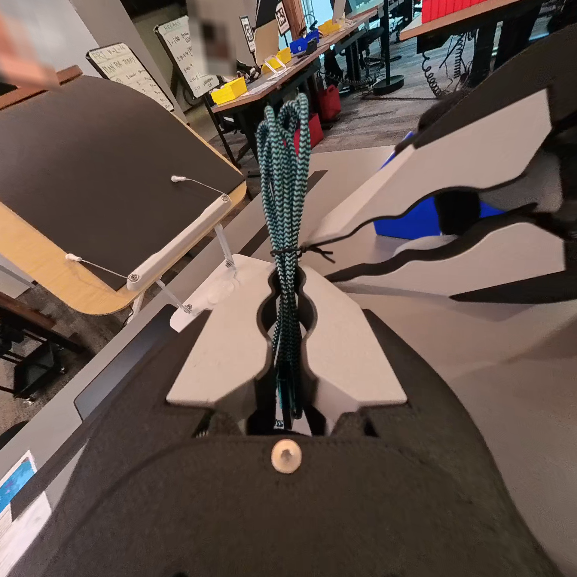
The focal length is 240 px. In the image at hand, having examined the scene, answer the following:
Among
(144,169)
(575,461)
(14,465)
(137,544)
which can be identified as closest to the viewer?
(137,544)

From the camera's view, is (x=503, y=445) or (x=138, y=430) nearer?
(x=138, y=430)

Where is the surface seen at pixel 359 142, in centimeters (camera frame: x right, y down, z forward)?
(71.0, -145.7, 241.7)

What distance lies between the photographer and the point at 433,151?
3.69 inches

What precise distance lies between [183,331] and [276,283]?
0.050 meters

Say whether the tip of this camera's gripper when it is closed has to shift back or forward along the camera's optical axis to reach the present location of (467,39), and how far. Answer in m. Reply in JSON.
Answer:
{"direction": "forward", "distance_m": 2.422}

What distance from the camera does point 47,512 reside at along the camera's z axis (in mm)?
350

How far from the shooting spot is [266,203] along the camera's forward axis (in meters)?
0.121

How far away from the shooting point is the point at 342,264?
46.4 centimetres

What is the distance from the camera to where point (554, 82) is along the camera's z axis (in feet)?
0.260

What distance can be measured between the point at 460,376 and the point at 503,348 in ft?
0.201

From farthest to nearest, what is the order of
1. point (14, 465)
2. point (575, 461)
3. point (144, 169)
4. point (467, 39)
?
1. point (467, 39)
2. point (14, 465)
3. point (144, 169)
4. point (575, 461)

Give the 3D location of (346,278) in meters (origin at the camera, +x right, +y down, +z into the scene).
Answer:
(0.029, -0.005, 0.123)

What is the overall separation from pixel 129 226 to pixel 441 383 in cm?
42.7

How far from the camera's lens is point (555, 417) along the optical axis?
23.6 centimetres

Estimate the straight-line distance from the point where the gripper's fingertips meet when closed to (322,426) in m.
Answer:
0.239

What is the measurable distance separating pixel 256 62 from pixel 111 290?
8.795 feet

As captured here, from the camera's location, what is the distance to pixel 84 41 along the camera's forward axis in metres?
3.166

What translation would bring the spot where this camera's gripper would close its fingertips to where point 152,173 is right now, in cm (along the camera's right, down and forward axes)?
(-22.3, -17.3, 24.6)

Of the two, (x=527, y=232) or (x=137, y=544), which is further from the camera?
(x=527, y=232)

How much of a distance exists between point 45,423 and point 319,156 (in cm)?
97.3

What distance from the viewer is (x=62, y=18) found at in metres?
2.974

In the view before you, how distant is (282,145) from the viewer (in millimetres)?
111

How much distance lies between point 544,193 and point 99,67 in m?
1.712

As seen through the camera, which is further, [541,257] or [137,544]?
[541,257]

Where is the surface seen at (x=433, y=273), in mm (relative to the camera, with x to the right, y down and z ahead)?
(66, -7, 109)

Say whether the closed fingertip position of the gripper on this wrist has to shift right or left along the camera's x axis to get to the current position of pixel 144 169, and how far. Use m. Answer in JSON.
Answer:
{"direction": "left", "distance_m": 0.236}
